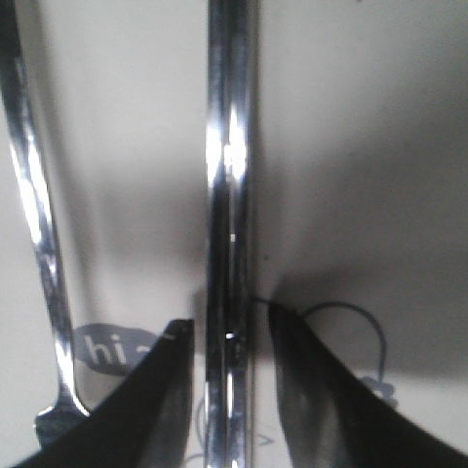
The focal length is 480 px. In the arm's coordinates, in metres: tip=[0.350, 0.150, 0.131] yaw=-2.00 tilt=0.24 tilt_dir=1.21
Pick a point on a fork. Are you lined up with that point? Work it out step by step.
Fork: at (68, 411)
Where the gripper would land: (250, 328)
Gap right in the image ≈ -0.053 m
Gap up in the image ≈ -0.031 m
Image right, in the arm's axes = (cos(yaw), sin(yaw)) = (cos(-2.00), sin(-2.00)) = (-0.416, -0.909)
Image up, in the arm's axes = (-sin(yaw), cos(yaw)) = (0.909, -0.416)
Move = gap right * image right + gap up * image up = -0.053 * (-0.416, -0.909) + (-0.031) * (0.909, -0.416) = (-0.006, 0.061) m
New position = tip + move = (0.350, 0.150) + (-0.006, 0.061) = (0.344, 0.211) m
Distance to move = sqrt((-0.006)^2 + 0.061^2) = 0.061 m
Lined up (within 0.02 m)? 0.061 >= 0.02, so no
